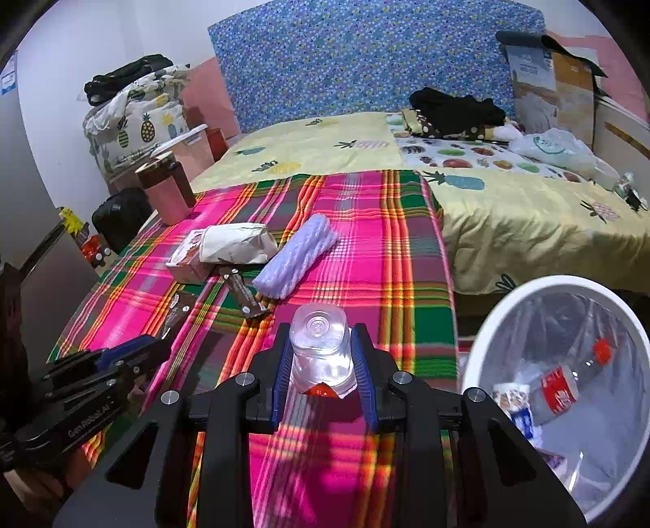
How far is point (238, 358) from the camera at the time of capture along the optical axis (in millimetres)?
201

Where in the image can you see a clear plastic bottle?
(320,349)

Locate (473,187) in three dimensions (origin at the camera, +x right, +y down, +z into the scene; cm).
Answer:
(36.3, -19.0, 48.0)

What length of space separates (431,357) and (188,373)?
0.210 metres

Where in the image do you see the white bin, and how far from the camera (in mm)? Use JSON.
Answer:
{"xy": [479, 337], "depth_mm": 159}

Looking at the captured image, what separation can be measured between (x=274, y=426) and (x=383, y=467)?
0.365 ft

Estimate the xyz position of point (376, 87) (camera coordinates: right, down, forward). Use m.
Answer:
(0.304, -0.942, 1.016)

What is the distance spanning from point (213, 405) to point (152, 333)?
0.243 m

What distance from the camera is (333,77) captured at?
1028 millimetres

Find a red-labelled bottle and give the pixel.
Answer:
[568,386]

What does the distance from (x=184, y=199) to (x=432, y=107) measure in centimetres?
95.2

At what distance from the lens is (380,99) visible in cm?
106.1

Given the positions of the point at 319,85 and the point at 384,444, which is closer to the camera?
the point at 384,444

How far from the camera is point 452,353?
0.549 ft

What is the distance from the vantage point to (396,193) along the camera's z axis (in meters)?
0.351

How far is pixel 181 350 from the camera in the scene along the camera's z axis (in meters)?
0.217

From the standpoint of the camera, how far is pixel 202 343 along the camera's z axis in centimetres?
22.0

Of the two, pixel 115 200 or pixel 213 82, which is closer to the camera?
pixel 115 200

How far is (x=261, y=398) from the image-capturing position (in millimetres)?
71

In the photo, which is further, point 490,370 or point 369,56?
point 369,56
